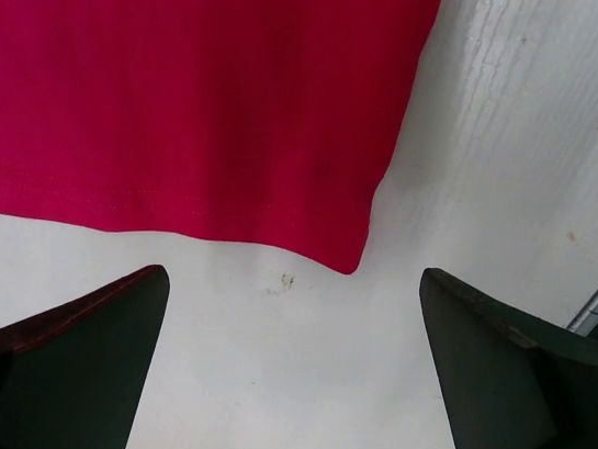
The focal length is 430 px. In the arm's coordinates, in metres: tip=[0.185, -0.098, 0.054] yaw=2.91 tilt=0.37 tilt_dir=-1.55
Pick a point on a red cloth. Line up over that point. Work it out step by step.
Red cloth: at (210, 98)
Going straight down, the gripper lands at: (305, 219)
Gap right in the image ≈ -0.035 m
Gap up in the image ≈ 0.050 m
Image right, in the arm's axes = (cos(yaw), sin(yaw)) = (cos(2.91), sin(2.91)) = (-0.973, 0.230)
Image up, in the arm's axes = (-sin(yaw), cos(yaw)) = (-0.230, -0.973)
Move = gap right × image right + gap up × image up = -0.035 × (-0.973, 0.230) + 0.050 × (-0.230, -0.973) = (0.023, -0.057) m
New position = tip + move = (0.185, -0.098) + (0.023, -0.057) = (0.208, -0.155) m
Length of the move = √(0.023² + (-0.057)²) = 0.061 m
Lined up to begin with (within 0.02 m)? 0.061 ≥ 0.02, so no
